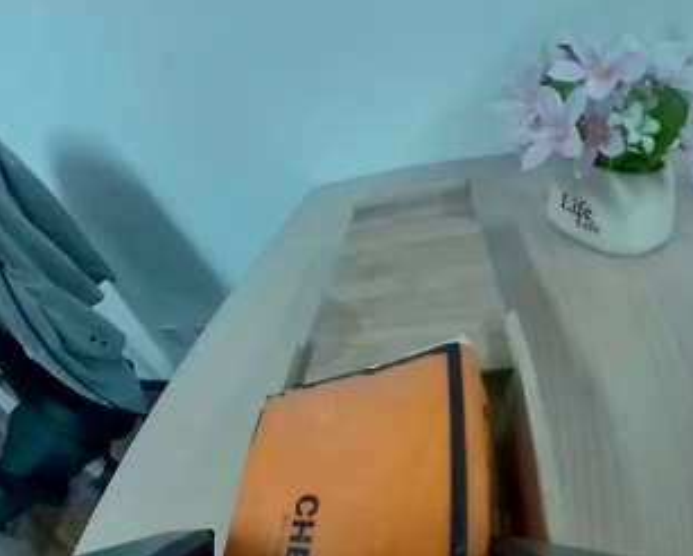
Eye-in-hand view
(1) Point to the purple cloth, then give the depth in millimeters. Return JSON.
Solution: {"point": null, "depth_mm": null}
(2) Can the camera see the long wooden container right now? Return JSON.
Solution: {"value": true}
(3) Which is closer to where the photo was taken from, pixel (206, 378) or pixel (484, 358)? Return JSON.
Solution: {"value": "pixel (484, 358)"}
